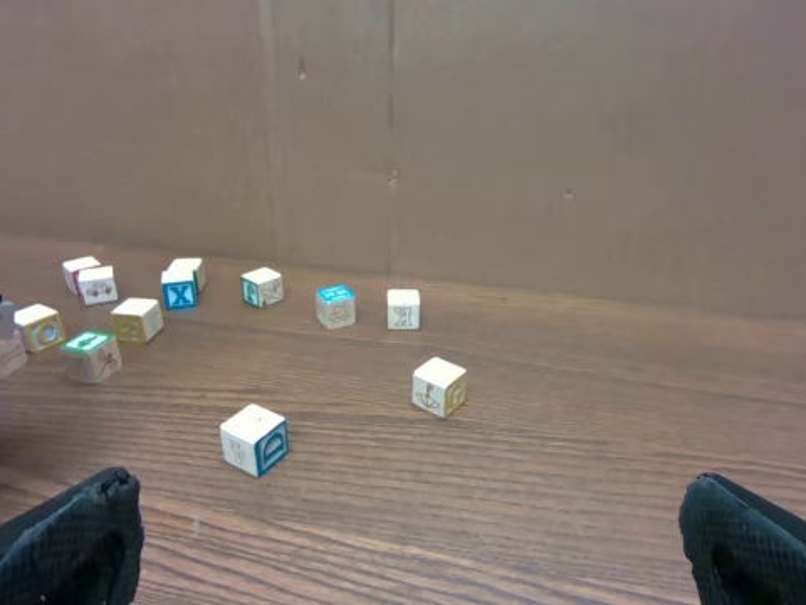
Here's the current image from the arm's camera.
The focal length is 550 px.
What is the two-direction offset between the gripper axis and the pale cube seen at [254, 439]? 0.106 m left, then 0.148 m down
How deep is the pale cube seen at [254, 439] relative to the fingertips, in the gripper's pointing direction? 0.199 m
